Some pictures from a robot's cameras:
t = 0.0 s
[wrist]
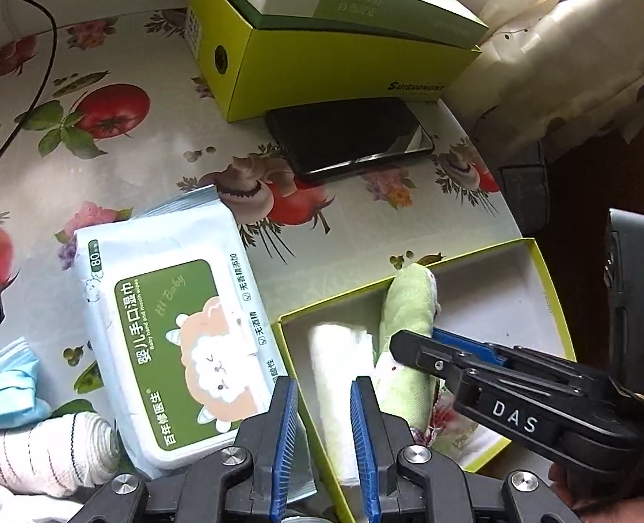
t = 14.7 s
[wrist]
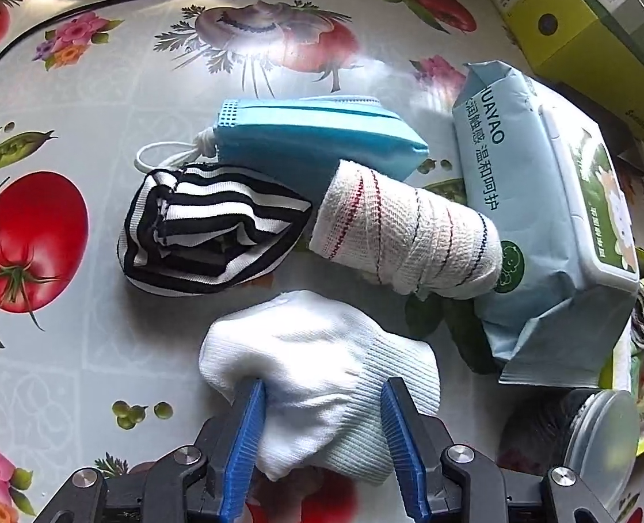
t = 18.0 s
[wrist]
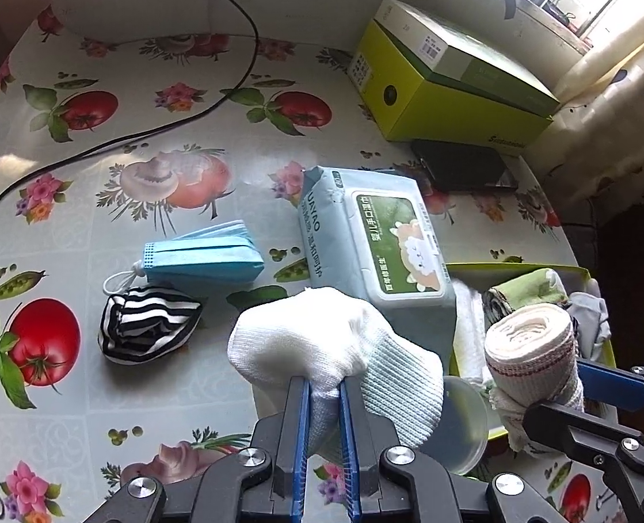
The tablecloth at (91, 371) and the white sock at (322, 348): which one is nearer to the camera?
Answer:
The white sock
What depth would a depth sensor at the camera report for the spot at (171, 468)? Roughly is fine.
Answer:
19 cm
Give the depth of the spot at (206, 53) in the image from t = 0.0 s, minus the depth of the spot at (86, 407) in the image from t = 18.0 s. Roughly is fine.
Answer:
7 cm
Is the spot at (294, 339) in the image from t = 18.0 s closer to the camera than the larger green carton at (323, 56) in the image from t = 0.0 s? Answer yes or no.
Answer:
Yes
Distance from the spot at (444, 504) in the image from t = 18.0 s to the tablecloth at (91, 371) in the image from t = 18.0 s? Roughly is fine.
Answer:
24 cm
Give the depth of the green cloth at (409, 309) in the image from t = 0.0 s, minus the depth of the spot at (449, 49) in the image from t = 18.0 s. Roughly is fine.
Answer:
-7 cm
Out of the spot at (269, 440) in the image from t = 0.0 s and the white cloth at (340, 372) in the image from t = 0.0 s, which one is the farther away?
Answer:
The white cloth at (340, 372) in the image from t = 0.0 s
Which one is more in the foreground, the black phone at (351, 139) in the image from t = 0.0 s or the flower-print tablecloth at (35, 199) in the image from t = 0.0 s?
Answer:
The flower-print tablecloth
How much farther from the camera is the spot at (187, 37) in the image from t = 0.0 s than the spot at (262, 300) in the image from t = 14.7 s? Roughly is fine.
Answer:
15 cm
